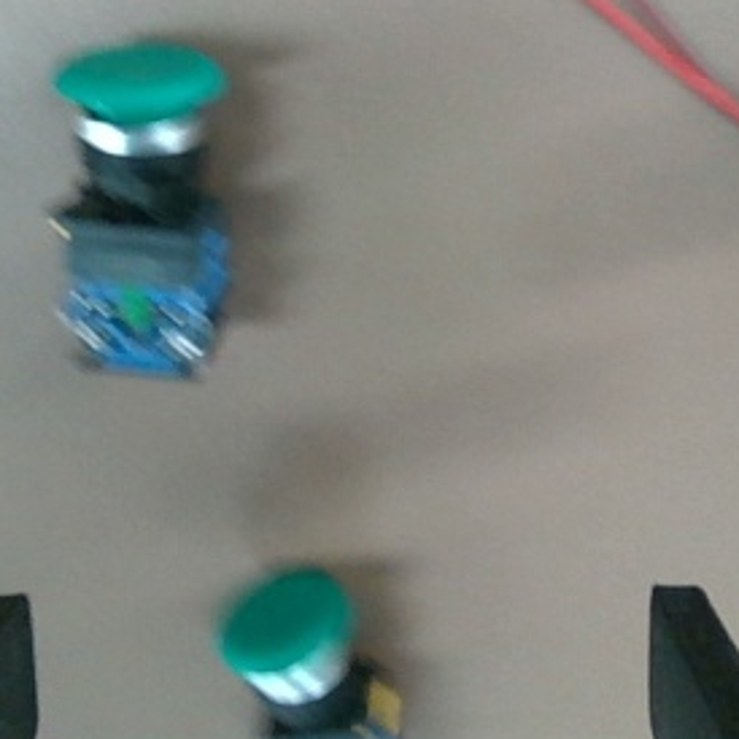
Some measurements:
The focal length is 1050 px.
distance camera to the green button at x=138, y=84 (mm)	240
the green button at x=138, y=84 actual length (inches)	1.4
